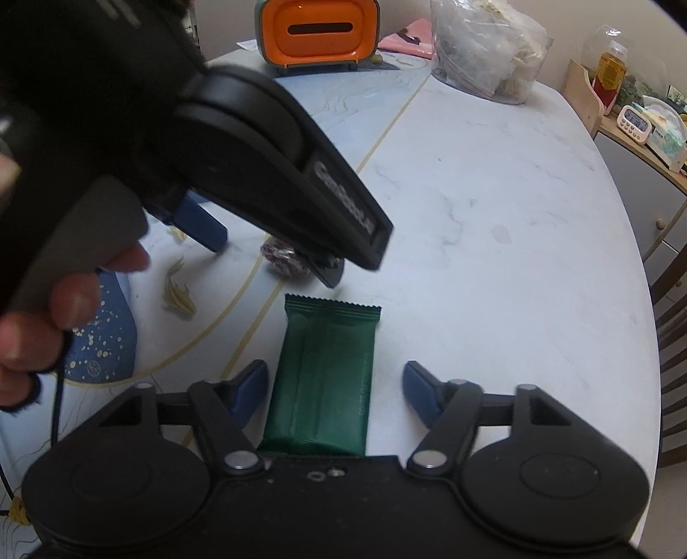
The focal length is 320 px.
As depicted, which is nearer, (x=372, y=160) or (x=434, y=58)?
(x=372, y=160)

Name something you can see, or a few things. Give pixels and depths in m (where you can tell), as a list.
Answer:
- green snack bar [324, 376]: 0.152 m
- clear bag [485, 51]
- roll [281, 257]: 0.180 m

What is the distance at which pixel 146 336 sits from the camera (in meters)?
0.172

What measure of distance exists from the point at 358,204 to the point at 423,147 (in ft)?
0.807

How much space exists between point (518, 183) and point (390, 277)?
7.42 inches

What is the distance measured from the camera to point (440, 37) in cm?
38.0

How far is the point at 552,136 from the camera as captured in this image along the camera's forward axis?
0.349 metres

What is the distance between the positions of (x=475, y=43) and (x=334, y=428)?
0.530 meters

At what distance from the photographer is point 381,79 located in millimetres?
415

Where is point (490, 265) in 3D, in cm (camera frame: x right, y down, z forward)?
(10.8, -1.9, 20.6)

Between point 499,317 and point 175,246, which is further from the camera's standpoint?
point 175,246

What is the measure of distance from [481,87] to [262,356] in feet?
1.631

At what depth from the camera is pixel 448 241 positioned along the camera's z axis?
0.218 m

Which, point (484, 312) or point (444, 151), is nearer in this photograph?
point (484, 312)

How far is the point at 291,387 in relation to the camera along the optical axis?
0.148 m

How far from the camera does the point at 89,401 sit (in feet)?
0.474

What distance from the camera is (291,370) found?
0.152 metres

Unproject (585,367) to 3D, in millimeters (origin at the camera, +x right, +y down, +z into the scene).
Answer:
(165, 49, 161)
